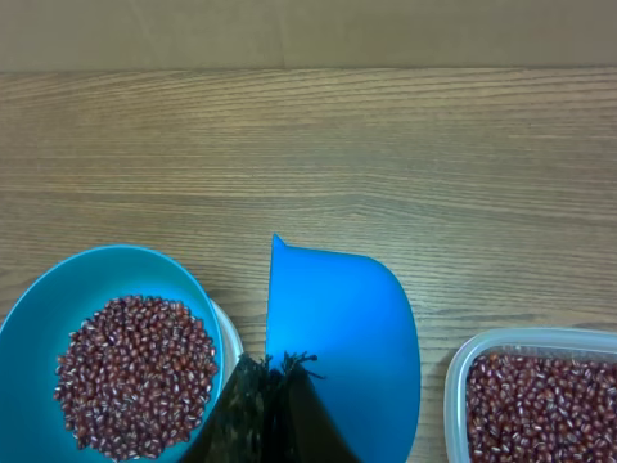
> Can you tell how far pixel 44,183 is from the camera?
The z-distance from the camera to pixel 44,183 is 43.9 cm.
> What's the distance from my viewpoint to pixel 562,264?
The depth of pixel 562,264 is 36.6 cm.
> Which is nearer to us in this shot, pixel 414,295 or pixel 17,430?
Looking at pixel 414,295 and pixel 17,430, what sits nearer the lens is pixel 17,430.
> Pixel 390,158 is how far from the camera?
The picture puts pixel 390,158 at a depth of 41.4 cm.
